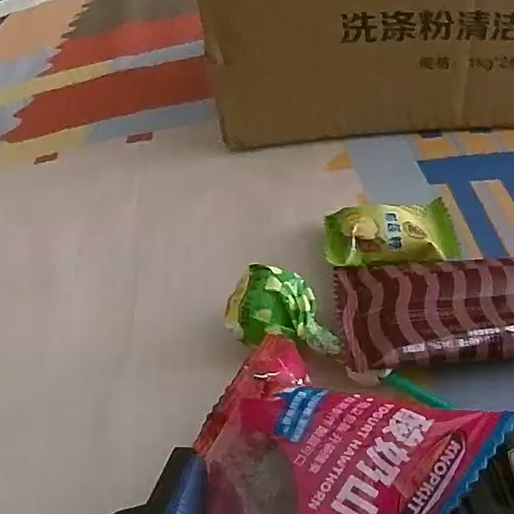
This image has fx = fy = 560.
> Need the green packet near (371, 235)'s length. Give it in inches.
~1.7 in
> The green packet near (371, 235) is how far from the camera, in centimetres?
~17.3 cm
